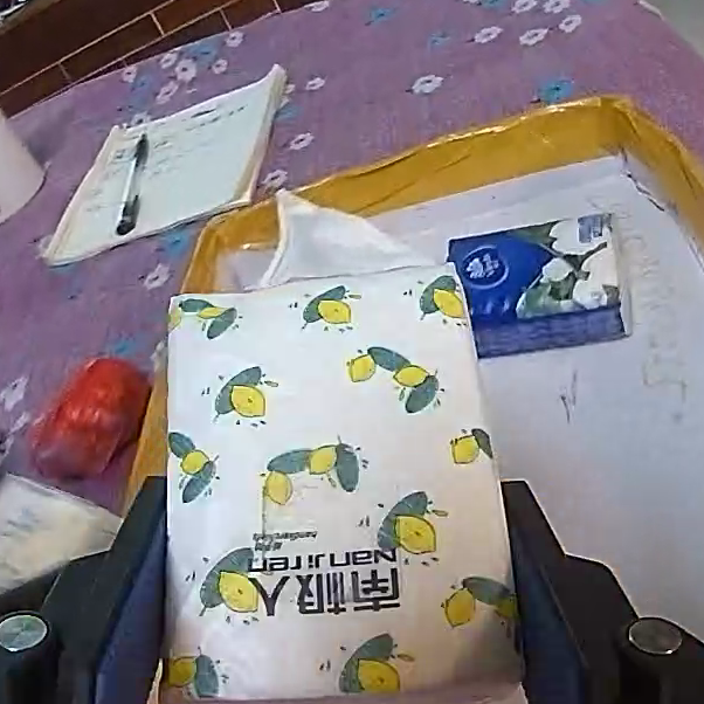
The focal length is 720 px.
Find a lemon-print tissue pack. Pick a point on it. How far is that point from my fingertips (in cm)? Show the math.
Where the fingertips would meet: pixel (335, 504), depth ≈ 12.9 cm
Lemon-print tissue pack: pixel (331, 494), depth ≈ 10.2 cm
Ahead = object depth − fingertip depth = 10.2 − 12.9 = -2.7 cm
Right of the fingertips ≈ -0.1 cm
Down from the fingertips ≈ -0.9 cm
Straight-line distance = √(ahead² + right² + down²) = √((-2.7)² + (-0.1)² + (-0.9)²) = 2.8 cm
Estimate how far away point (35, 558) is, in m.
0.16
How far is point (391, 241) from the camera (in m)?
0.33
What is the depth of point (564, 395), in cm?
25.5
